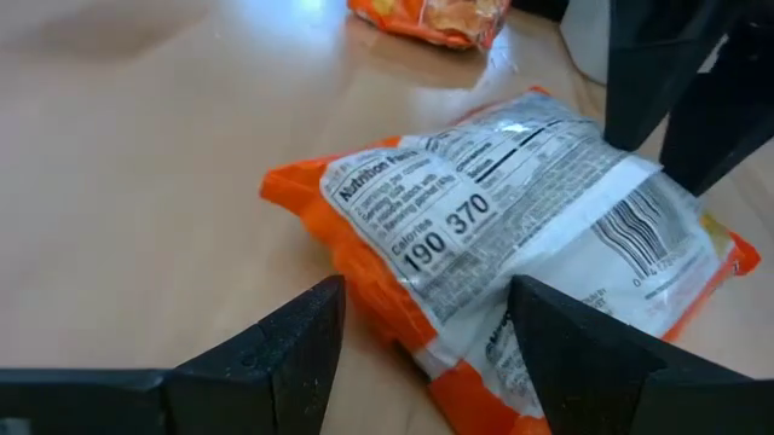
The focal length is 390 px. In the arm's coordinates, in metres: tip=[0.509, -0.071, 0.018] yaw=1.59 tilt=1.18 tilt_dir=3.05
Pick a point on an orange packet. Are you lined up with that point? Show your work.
Orange packet: pixel (520, 242)
Spot straight below the gripper: (426, 289)
Error right in the image ≈ 0.023 m
Error up in the image ≈ 0.010 m
Image right, in the arm's axes = (cos(yaw), sin(yaw)) = (cos(1.59), sin(1.59)) = (-0.019, 1.000)
Image up, in the arm's axes = (-sin(yaw), cos(yaw)) = (-1.000, -0.019)
Move = error right × image right + error up × image up = 0.023 × (-0.019, 1.000) + 0.010 × (-1.000, -0.019) = (-0.010, 0.023) m
New position = tip + move = (0.509, -0.071) + (-0.010, 0.023) = (0.499, -0.048) m
Length of the move = √((-0.010)² + 0.023²) = 0.025 m
Lined up (within 0.02 m)? 0.025 ≥ 0.02, so no
